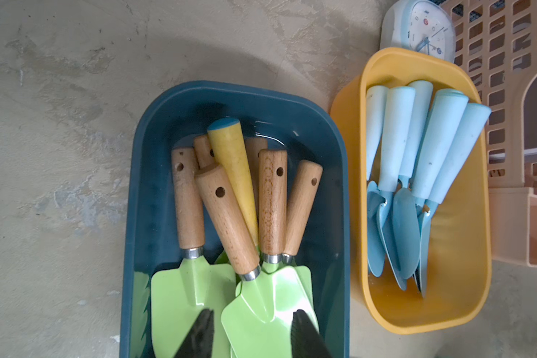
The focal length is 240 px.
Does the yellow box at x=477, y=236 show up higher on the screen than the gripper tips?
Yes.
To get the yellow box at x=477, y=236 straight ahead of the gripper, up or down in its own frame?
It's down.
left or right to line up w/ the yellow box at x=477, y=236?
From what I can see, right.
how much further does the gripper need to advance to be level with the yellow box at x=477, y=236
14.3 cm forward.
